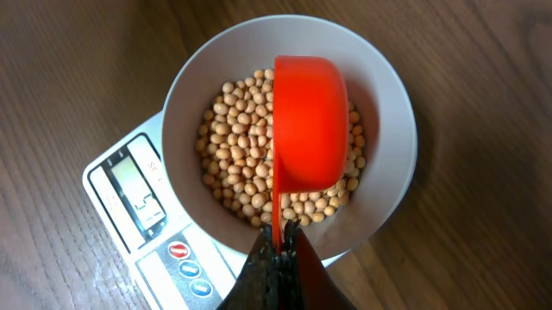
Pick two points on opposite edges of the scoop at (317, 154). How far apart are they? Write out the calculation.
True span: about 2.9 cm
Edge pixels: (274, 154), (346, 154)
Apparent span = 346 - 274 = 72 px
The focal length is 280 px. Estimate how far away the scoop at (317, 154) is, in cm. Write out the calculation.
Depth = focal length * true span / apparent span = 280 * 2.9 / 72 = 11.3 cm
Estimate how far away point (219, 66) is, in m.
0.152
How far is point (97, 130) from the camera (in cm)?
22.5
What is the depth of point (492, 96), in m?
0.217
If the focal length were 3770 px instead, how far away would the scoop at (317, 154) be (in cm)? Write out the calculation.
Depth = focal length * true span / apparent span = 3770 * 2.9 / 72 = 151.8 cm
